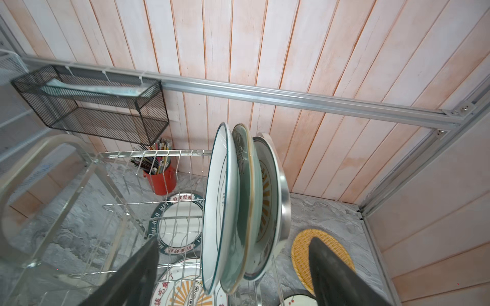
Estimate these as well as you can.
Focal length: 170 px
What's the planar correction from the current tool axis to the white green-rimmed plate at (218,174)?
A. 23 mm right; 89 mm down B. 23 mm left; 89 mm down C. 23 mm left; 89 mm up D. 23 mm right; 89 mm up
B
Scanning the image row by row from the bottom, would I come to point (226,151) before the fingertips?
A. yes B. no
B
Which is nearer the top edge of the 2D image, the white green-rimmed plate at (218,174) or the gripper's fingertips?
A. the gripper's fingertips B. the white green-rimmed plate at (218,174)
B
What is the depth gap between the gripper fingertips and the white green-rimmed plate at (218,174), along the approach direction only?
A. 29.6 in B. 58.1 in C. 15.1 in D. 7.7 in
D
